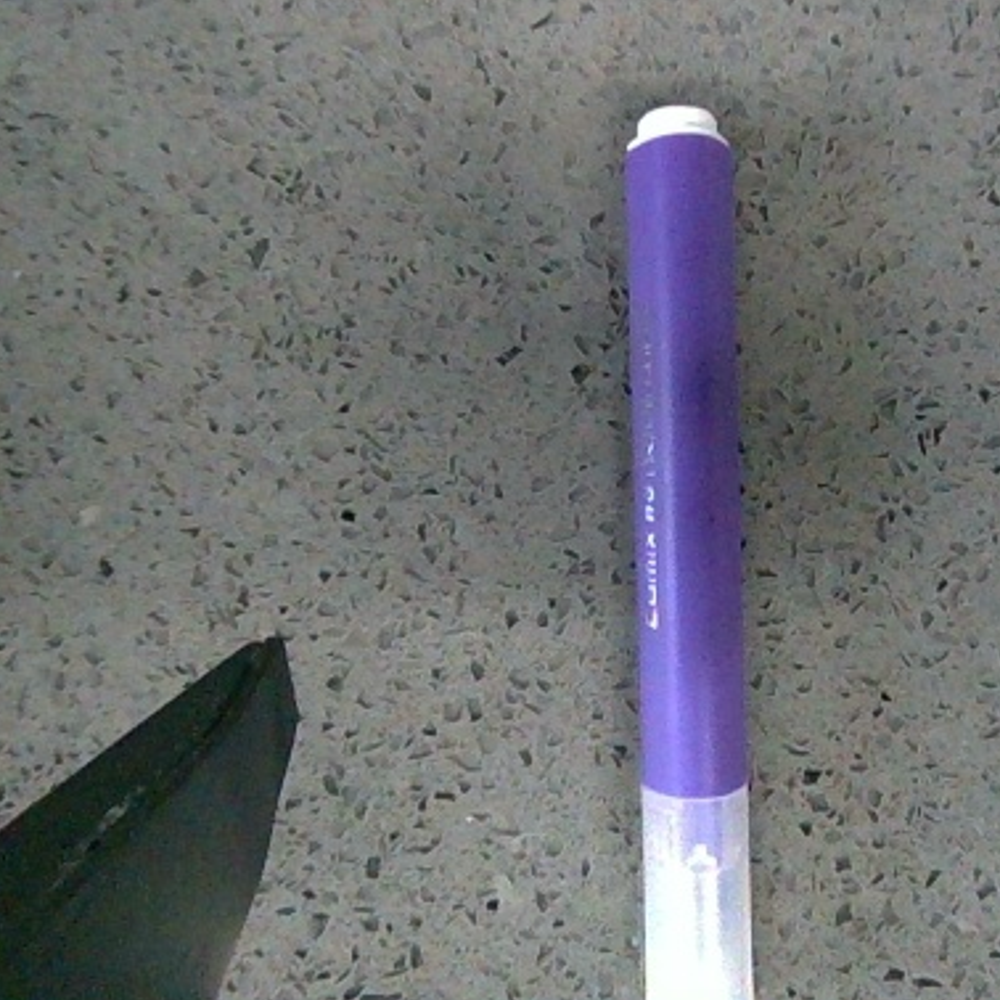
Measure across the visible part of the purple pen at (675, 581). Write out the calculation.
Real span ~ 1.4 cm
Endpoints: (638, 583), (739, 580)
Span in the image = sqrt((739 - 638)**2 + (583 - 580)**2) = 101 px
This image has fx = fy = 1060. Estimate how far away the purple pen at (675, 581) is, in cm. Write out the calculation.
Distance = focal length * real span / span in the image = 1060 * 1.4 / 101 = 14.7 cm
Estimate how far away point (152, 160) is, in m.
0.16
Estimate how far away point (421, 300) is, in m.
0.16
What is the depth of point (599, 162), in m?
0.16
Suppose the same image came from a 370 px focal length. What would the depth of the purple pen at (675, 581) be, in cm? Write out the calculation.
Distance = focal length * real span / span in the image = 370 * 1.4 / 101 = 5.1 cm
